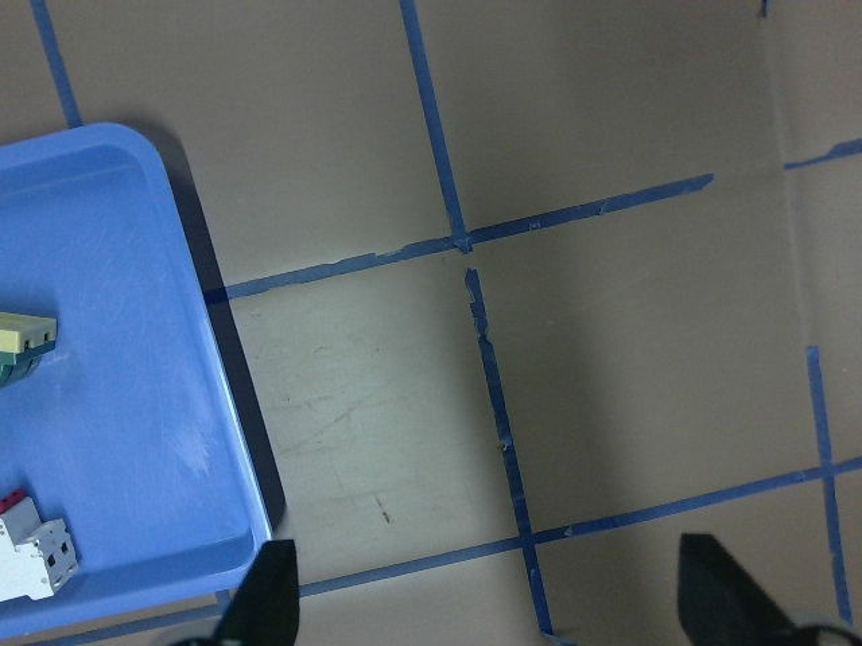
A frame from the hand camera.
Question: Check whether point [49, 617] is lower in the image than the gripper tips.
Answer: Yes.

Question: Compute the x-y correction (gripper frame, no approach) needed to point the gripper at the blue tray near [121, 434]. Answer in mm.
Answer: The in-plane displacement from the gripper axis to the blue tray near [121, 434] amounts to 244 mm to the left and 55 mm down.

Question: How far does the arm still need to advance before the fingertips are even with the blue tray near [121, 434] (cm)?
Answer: Something like 29.7 cm.

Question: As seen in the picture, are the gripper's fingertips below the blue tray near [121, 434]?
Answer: Yes.

